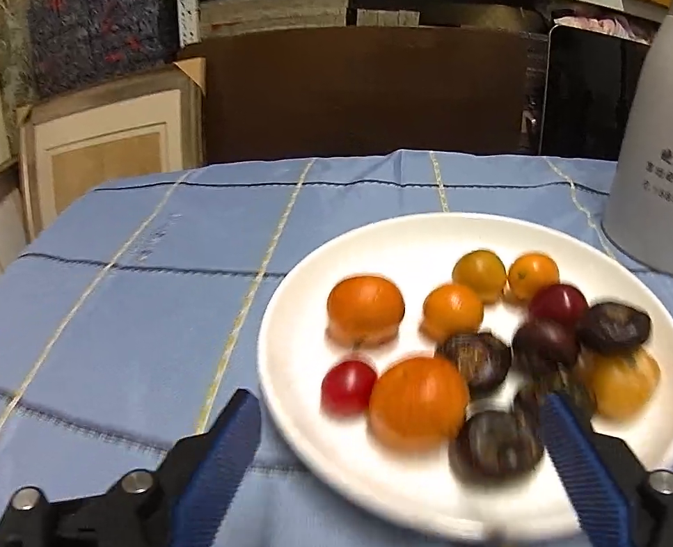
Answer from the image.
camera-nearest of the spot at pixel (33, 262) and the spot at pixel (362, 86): the spot at pixel (33, 262)
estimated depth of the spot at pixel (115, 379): 25.4 centimeters
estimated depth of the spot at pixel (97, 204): 48.3 centimeters
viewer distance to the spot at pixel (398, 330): 27.0 centimeters
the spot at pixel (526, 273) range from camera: 26.0 centimeters
